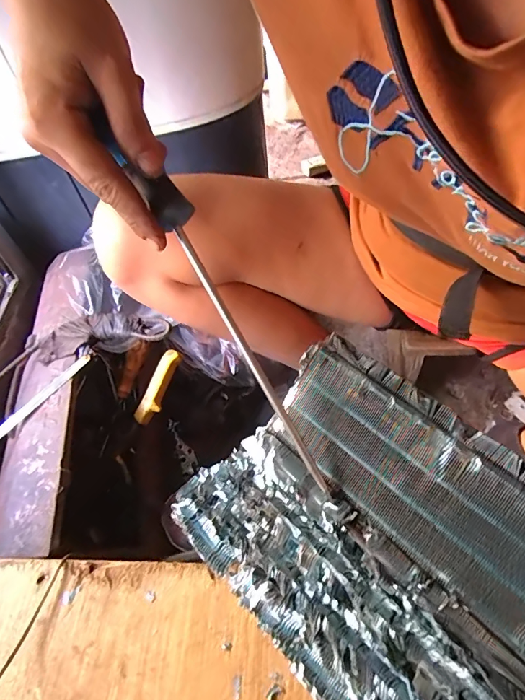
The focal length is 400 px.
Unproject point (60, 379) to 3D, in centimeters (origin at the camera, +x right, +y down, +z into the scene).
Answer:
(-24.4, 3.5, 48.6)

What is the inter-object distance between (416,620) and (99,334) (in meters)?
0.440

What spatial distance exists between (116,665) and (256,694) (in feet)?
0.269

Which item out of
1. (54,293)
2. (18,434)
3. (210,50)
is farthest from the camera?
(54,293)

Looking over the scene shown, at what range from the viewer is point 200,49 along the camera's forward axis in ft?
1.713

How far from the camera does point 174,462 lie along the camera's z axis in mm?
600

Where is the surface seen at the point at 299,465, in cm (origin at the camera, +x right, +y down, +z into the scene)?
(2.5, 7.6, 26.7)

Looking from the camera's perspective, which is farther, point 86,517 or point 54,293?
point 54,293

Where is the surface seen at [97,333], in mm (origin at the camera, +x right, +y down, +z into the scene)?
(-207, -20, 506)

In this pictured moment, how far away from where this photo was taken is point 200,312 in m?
0.428

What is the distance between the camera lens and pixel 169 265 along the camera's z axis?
391mm

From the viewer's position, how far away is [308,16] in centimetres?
22.0

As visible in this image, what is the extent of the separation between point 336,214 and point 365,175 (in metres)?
0.198

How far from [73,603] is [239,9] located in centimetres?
70.2

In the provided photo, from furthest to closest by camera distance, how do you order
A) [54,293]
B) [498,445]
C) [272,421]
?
1. [54,293]
2. [272,421]
3. [498,445]

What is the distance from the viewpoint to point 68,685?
22.8 cm

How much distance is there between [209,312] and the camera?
431 mm

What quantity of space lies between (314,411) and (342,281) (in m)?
0.234

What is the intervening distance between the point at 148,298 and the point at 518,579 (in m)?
0.361

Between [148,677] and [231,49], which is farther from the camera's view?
[231,49]

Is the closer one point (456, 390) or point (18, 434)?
point (18, 434)

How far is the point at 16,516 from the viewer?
1.306 ft

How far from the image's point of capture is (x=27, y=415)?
0.464 m
